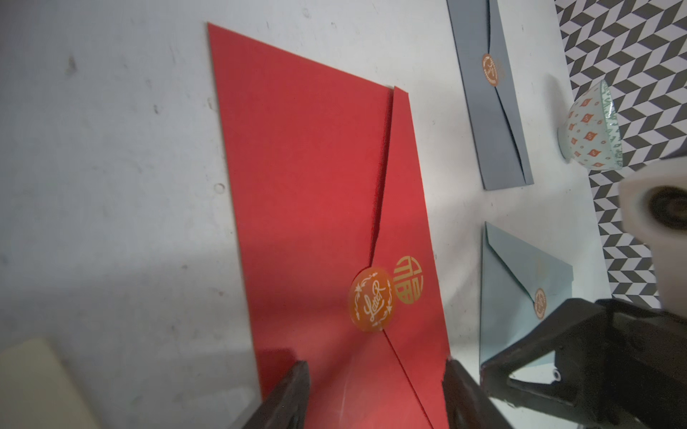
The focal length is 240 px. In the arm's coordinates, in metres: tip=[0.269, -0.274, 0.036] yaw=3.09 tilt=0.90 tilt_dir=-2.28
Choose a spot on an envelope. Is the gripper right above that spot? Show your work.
Envelope: at (327, 194)
Where the gripper would land: (336, 353)
Gap right in the image ≈ -0.008 m
Gap up in the image ≈ 0.070 m
Image right, in the arm's axes = (cos(yaw), sin(yaw)) = (cos(3.09), sin(3.09)) = (-0.999, 0.052)
Image up, in the arm's axes = (-sin(yaw), cos(yaw)) = (-0.052, -0.999)
Move = gap right × image right + gap up × image up = -0.008 × (-0.999, 0.052) + 0.070 × (-0.052, -0.999) = (0.004, -0.070) m
Goal = tip + move = (0.269, -0.274) + (0.004, -0.070) = (0.273, -0.344) m
Distance to move = √(0.004² + (-0.070)²) = 0.070 m
Lined up (within 0.02 m)? 0.070 ≥ 0.02, so no
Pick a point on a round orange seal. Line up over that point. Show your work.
Round orange seal: at (370, 295)
Where the gripper would land: (336, 353)
Gap right in the image ≈ 0.021 m
Gap up in the image ≈ 0.023 m
Image right, in the arm's axes = (cos(yaw), sin(yaw)) = (cos(3.09), sin(3.09)) = (-0.999, 0.052)
Image up, in the arm's axes = (-sin(yaw), cos(yaw)) = (-0.052, -0.999)
Move = gap right × image right + gap up × image up = 0.021 × (-0.999, 0.052) + 0.023 × (-0.052, -0.999) = (-0.022, -0.022) m
Goal = tip + move = (0.269, -0.274) + (-0.022, -0.022) = (0.247, -0.296) m
Distance to move = √((-0.022)² + (-0.022)²) = 0.031 m
Lined up before the move (within 0.02 m)? 0.031 ≥ 0.02, so no
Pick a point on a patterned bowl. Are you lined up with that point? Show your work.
Patterned bowl: at (590, 143)
Where the gripper would land: (336, 353)
Gap right in the image ≈ 0.356 m
Gap up in the image ≈ 0.202 m
Image right, in the arm's axes = (cos(yaw), sin(yaw)) = (cos(3.09), sin(3.09)) = (-0.999, 0.052)
Image up, in the arm's axes = (-sin(yaw), cos(yaw)) = (-0.052, -0.999)
Move = gap right × image right + gap up × image up = 0.356 × (-0.999, 0.052) + 0.202 × (-0.052, -0.999) = (-0.366, -0.183) m
Goal = tip + move = (0.269, -0.274) + (-0.366, -0.183) = (-0.097, -0.457) m
Distance to move = √((-0.366)² + (-0.183)²) = 0.409 m
Lined up (within 0.02 m)? 0.409 ≥ 0.02, so no
